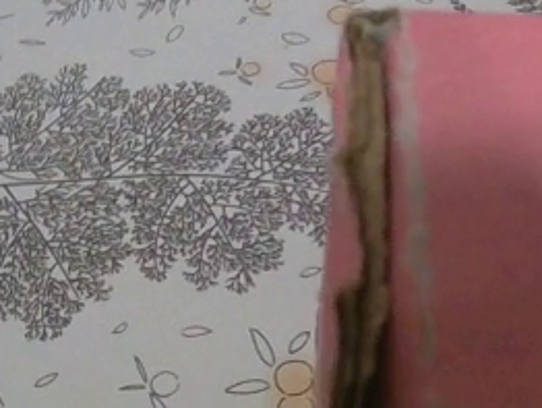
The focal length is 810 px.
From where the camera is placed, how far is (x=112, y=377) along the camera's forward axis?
7.93 inches

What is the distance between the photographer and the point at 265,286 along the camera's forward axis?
211 mm

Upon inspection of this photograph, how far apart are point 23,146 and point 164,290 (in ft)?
0.219

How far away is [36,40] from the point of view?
0.264 meters

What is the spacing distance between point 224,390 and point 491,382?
159 millimetres

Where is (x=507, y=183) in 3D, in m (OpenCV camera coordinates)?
(0.013, -0.001, 0.045)

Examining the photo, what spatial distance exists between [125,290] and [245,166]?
0.048 metres

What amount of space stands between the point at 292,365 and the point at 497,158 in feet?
0.523

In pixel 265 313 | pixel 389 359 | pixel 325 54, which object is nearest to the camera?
pixel 389 359

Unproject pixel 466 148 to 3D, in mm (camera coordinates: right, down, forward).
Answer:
(11, -3, 45)

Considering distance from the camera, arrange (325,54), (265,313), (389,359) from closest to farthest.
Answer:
(389,359) → (265,313) → (325,54)

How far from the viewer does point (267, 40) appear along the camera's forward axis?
0.838 ft

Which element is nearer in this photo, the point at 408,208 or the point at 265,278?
the point at 408,208

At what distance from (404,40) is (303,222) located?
0.558 ft

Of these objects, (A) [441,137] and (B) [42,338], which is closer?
(A) [441,137]

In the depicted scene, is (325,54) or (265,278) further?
(325,54)

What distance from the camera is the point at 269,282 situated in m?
0.211

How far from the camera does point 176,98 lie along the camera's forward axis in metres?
0.246

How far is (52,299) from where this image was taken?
8.44 inches

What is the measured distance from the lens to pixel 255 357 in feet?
0.659

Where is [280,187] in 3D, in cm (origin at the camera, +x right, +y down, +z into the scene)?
(0.3, -0.5, 22.6)

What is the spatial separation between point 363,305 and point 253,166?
0.610 feet

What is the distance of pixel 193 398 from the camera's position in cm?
19.7
